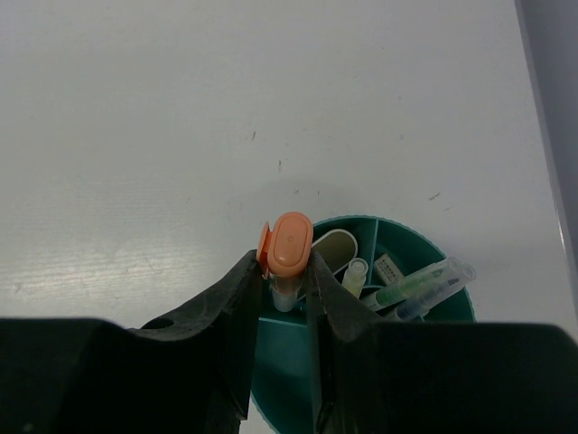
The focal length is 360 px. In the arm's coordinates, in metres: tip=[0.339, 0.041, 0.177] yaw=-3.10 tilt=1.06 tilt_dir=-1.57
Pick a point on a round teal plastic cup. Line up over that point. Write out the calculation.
Round teal plastic cup: pixel (282, 372)
Where the gripper would land: (283, 260)
Offset right in the image ~ 0.004 m
Offset up in the image ~ -0.079 m
Image right, in the arm's axes = (cos(yaw), sin(yaw)) = (cos(-3.10), sin(-3.10)) = (-0.999, -0.042)
Image up, in the arm's axes = (-sin(yaw), cos(yaw)) = (0.042, -0.999)
Move = offset right * image right + offset up * image up = 0.004 * (-0.999, -0.042) + (-0.079) * (0.042, -0.999) = (-0.007, 0.079) m
Goal = tip + move = (0.339, 0.041) + (-0.007, 0.079) = (0.332, 0.120) m
Distance to move = sqrt((-0.007)**2 + 0.079**2) = 0.079 m
Lined up before the move (within 0.02 m)? 0.079 >= 0.02, so no
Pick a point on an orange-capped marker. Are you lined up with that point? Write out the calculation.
Orange-capped marker: pixel (284, 250)
Where the gripper would land: (283, 260)
Offset right in the image ~ -0.001 m
Offset up in the image ~ 0.001 m
Image right, in the arm's axes = (cos(yaw), sin(yaw)) = (cos(-3.10), sin(-3.10)) = (-0.999, -0.042)
Image up, in the arm's axes = (-sin(yaw), cos(yaw)) = (0.042, -0.999)
Move = offset right * image right + offset up * image up = -0.001 * (-0.999, -0.042) + 0.001 * (0.042, -0.999) = (0.001, -0.001) m
Goal = tip + move = (0.339, 0.041) + (0.001, -0.001) = (0.340, 0.040) m
Distance to move = sqrt(0.001**2 + (-0.001)**2) = 0.001 m
Lined up (within 0.02 m)? 0.001 < 0.02, so yes
